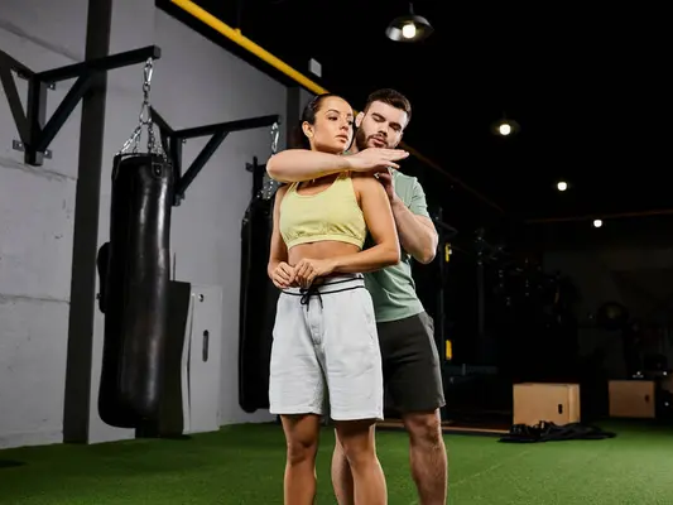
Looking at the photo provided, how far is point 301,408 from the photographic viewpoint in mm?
1682

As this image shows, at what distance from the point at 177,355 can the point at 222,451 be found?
1.13 meters

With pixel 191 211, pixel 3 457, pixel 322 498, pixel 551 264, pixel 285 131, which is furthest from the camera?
pixel 551 264

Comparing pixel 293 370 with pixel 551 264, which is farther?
pixel 551 264

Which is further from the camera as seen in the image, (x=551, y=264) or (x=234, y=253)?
(x=551, y=264)

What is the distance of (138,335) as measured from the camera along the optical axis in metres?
3.47

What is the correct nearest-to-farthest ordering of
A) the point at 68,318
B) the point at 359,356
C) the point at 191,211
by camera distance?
the point at 359,356, the point at 68,318, the point at 191,211

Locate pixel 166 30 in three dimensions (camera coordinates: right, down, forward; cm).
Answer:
(-143, -185, 606)

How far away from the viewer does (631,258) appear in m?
12.9

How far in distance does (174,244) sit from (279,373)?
439 cm

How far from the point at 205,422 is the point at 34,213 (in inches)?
81.7

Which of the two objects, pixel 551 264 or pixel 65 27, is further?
pixel 551 264

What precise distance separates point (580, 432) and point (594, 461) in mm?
1309

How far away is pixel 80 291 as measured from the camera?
16.2 feet

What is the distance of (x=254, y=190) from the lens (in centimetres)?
698

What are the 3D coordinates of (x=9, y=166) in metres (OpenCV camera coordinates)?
(-2.06, -0.54, 4.55)

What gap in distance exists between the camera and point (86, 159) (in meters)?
5.08

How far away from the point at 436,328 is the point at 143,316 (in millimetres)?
4585

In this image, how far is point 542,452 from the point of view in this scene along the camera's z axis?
476 cm

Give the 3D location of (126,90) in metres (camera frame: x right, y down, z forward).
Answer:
(-1.54, -1.19, 5.31)

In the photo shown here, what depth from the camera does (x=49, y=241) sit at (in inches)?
190

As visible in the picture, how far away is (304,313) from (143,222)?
80.5 inches

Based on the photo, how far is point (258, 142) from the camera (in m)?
7.27
